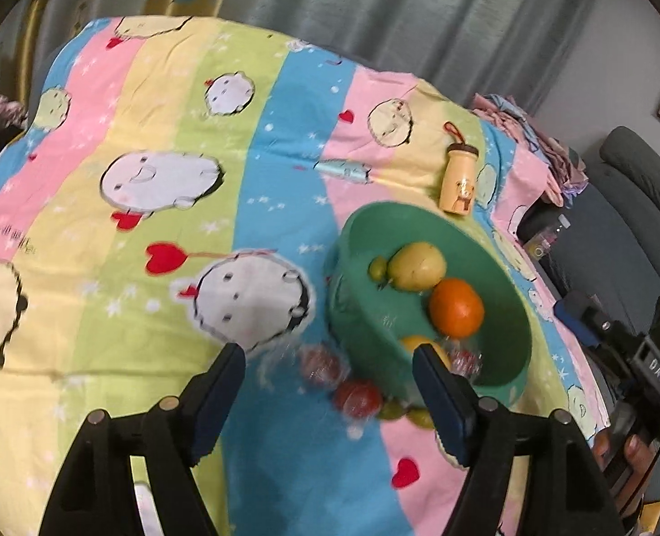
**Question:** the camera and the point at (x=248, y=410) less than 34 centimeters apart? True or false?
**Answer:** True

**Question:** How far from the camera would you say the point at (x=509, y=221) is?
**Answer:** Maybe 63.8 centimeters.

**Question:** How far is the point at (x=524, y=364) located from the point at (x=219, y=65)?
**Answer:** 52.9 centimeters or so.

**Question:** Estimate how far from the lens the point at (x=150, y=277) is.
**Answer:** Estimated at 20.1 centimeters.

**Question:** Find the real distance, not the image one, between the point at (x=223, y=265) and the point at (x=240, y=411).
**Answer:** That's roughly 13.0 centimeters.

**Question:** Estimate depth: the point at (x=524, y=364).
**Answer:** The camera is 18.0 centimeters from the point at (x=524, y=364).

